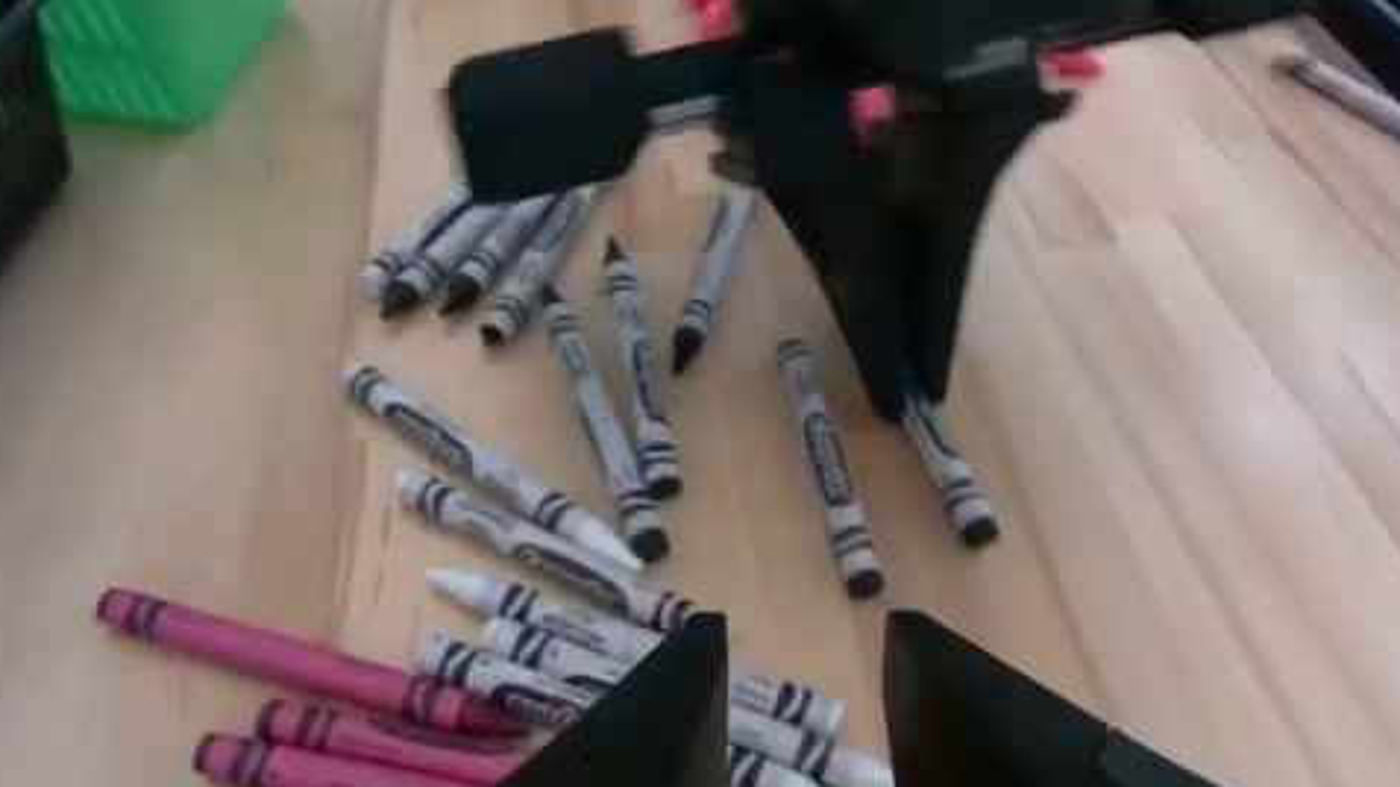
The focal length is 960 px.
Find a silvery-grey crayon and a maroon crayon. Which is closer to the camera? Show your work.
Silvery-grey crayon: at (852, 544), depth ≈ 21.6 cm
Maroon crayon: at (224, 641), depth ≈ 18.8 cm
Comparison: 18.8 < 21.6
Closer: maroon crayon
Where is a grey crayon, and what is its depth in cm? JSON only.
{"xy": [597, 415], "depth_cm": 23.2}
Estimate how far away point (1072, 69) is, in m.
0.361
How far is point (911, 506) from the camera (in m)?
0.231
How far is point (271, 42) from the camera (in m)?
0.332
